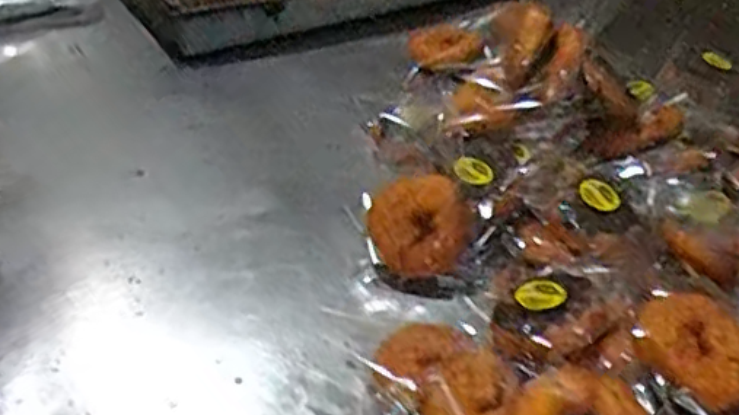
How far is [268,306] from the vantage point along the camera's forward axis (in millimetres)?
745

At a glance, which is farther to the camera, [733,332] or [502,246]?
[502,246]

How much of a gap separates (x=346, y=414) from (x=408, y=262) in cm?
17.1

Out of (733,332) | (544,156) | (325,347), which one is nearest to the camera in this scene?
(733,332)

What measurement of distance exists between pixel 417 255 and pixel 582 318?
18.6cm

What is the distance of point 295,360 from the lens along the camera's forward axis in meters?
0.708

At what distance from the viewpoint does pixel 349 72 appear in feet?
3.785

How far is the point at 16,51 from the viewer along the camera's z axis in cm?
113.9

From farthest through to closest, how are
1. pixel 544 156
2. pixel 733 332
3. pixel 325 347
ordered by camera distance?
pixel 544 156, pixel 325 347, pixel 733 332

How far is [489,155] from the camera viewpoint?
816 mm

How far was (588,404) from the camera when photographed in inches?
22.77

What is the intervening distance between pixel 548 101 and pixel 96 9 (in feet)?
2.101

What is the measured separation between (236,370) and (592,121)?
44.6 centimetres

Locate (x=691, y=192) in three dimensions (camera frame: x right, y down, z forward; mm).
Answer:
(349, -16, 863)

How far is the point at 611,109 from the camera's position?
2.842 feet

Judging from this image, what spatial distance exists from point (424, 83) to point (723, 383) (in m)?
0.591

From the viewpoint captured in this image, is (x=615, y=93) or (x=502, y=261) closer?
(x=502, y=261)

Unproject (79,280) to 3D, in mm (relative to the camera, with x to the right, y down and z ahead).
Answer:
(-274, 69, 814)

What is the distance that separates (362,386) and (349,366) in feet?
0.074

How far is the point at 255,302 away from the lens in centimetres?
74.6

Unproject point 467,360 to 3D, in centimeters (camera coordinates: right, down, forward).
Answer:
(7.9, 12.3, 65.8)

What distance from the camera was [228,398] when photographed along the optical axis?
681mm

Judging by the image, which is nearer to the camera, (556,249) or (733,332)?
(733,332)
